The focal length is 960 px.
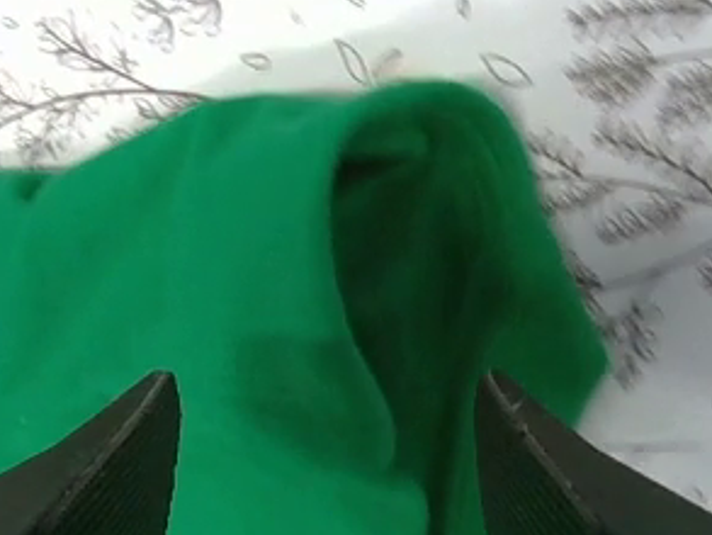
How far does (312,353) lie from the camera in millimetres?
180

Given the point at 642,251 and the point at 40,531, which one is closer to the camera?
the point at 40,531

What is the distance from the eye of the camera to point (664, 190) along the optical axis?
0.570 feet

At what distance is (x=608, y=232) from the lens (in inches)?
7.10

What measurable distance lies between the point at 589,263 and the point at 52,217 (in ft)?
0.420

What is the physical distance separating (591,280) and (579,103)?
34 mm

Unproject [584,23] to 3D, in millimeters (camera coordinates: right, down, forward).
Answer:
(41, -44, 173)

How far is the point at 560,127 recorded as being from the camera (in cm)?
18.0

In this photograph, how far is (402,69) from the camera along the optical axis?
0.193 meters

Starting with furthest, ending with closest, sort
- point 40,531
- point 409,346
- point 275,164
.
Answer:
point 409,346
point 275,164
point 40,531

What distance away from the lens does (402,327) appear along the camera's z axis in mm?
192

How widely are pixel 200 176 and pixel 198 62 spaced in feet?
0.137

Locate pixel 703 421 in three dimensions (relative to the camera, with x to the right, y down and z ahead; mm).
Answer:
(65, 29, 180)

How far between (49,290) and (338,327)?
0.098 m

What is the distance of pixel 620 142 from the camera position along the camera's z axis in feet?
0.575

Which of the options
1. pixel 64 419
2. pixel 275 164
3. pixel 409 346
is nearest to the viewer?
pixel 275 164

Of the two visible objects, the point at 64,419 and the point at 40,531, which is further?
the point at 64,419

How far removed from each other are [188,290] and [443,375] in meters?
0.054

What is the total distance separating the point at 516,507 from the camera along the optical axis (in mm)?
116

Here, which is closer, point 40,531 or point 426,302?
point 40,531

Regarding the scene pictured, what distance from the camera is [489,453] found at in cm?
13.5

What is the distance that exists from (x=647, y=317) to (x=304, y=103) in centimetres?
7.7

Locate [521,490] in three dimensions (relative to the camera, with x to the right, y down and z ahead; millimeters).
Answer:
(19, 26, 112)
